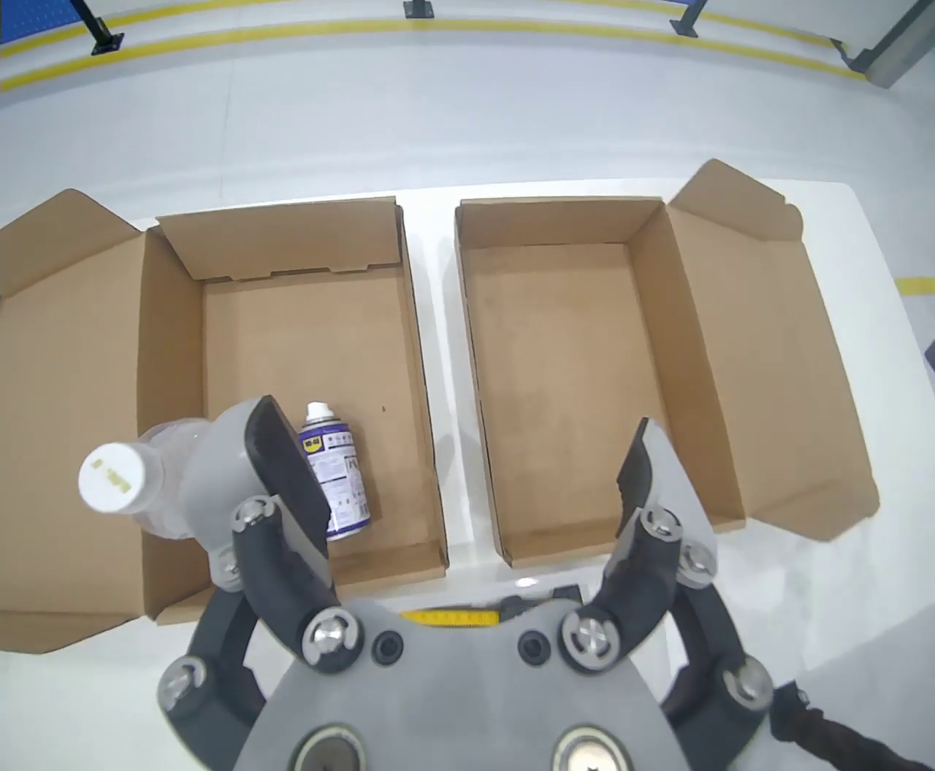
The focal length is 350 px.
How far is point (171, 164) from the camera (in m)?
1.265
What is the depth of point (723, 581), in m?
0.338
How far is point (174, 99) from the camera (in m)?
1.329
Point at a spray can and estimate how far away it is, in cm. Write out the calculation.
Pixel: (326, 437)
Opposite edges: (315, 402), (352, 533)
Size in the image = sqrt((352 - 315)^2 + (533 - 402)^2) = 136 px
Actual size ≈ 11.3 cm
Depth = focal length * actual size / size in the image = 350 * 11.3 / 136 = 29.1 cm
